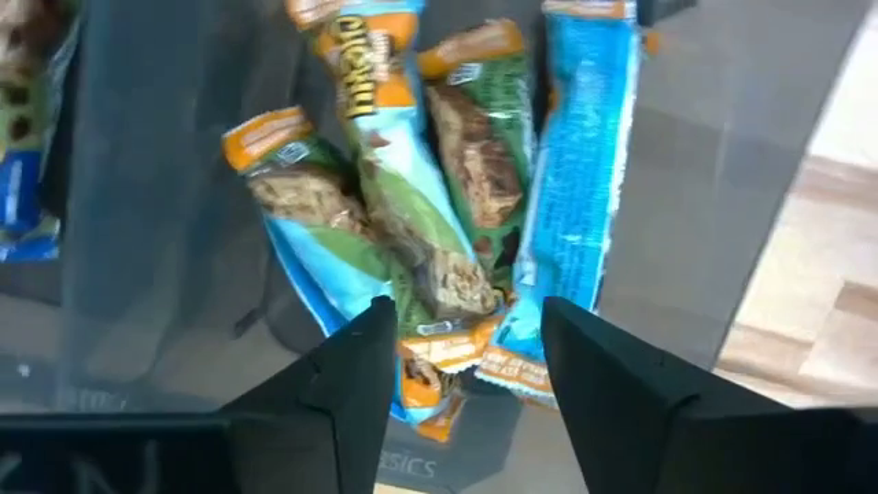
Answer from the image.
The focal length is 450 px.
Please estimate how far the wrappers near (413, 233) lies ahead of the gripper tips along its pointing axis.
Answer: I'd say 0.037 meters.
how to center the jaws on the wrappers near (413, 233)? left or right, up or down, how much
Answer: Move 0.018 meters left and 0.009 meters up.
